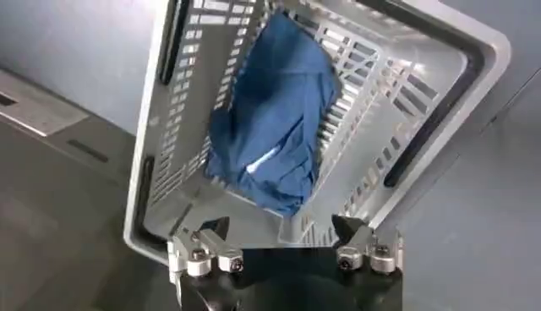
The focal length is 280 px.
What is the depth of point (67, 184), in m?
0.419
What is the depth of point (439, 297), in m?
0.621
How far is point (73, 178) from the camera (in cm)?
43.1
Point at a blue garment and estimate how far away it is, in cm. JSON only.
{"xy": [286, 89], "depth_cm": 43.9}
